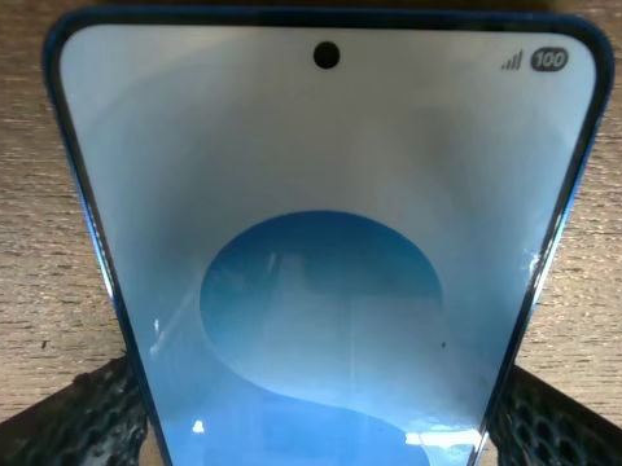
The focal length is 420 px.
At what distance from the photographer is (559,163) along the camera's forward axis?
0.06 meters

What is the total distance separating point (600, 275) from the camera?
0.08 m

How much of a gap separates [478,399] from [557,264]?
0.03 meters

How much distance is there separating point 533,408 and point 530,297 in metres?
0.02

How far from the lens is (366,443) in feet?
0.29

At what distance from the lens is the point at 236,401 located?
0.272ft

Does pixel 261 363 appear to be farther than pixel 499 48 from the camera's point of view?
Yes

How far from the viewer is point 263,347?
0.08 metres

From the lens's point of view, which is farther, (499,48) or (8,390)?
(8,390)

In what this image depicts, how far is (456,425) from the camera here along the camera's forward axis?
0.09 metres

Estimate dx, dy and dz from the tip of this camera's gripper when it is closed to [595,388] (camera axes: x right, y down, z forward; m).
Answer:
(0.065, 0.003, 0.001)

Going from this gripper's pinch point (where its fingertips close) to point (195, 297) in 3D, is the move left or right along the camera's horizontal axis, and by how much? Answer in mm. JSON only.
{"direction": "left", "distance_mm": 22}

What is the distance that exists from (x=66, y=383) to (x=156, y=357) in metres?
0.04

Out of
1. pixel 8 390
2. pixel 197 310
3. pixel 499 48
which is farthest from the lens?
pixel 8 390

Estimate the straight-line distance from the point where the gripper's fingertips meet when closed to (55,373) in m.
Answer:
0.06

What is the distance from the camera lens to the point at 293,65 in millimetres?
54

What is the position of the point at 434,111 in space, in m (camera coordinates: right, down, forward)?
(0.017, -0.016, 0.056)

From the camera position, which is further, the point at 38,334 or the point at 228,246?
the point at 38,334

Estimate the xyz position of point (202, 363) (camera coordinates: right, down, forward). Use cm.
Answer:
(-2.0, 2.4, 7.9)

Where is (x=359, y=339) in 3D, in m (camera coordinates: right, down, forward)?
(0.009, 0.019, 0.075)

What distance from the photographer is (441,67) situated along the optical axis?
54mm

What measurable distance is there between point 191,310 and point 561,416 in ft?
0.21

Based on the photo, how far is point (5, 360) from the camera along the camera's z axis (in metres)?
0.10

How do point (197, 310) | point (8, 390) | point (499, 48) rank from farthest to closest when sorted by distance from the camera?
point (8, 390)
point (197, 310)
point (499, 48)

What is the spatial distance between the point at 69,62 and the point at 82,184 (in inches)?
0.70

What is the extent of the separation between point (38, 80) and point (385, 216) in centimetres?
5.6
